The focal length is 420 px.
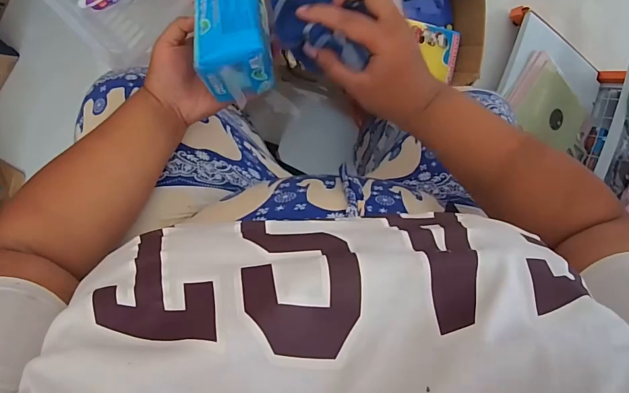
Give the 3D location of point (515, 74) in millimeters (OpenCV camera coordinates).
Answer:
(533, -299, 954)

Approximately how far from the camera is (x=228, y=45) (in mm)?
330

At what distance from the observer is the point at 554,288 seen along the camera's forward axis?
0.176m

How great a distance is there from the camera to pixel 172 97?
0.379 metres

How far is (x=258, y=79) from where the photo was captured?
1.205 feet

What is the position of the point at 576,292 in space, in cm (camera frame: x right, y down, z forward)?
(13.3, 5.0, 17.4)

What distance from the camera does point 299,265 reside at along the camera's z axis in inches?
7.22

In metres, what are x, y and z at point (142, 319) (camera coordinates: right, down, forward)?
(-0.073, 0.056, 0.164)

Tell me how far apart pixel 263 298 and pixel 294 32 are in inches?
9.38

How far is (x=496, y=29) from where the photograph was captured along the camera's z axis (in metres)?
1.420

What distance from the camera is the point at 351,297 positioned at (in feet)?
0.582

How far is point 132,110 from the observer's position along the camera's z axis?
35.9cm

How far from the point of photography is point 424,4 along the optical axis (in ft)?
2.326
